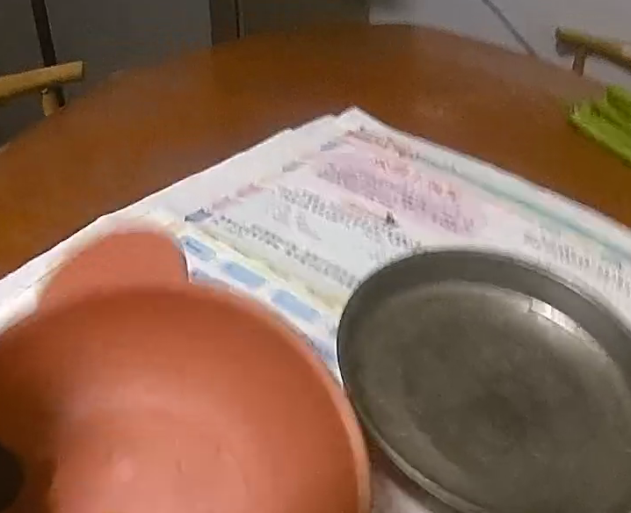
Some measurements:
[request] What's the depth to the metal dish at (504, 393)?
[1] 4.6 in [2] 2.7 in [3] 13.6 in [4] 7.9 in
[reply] 4
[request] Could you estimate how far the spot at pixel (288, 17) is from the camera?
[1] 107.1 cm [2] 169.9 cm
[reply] 1
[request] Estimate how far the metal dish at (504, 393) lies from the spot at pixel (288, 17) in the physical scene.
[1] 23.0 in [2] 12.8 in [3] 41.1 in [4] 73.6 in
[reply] 3
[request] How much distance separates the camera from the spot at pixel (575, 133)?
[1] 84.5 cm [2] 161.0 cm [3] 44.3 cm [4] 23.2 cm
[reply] 3
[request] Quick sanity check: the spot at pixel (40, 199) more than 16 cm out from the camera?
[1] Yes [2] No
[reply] 1
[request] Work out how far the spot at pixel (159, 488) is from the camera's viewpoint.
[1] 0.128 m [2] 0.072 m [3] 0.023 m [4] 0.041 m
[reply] 1
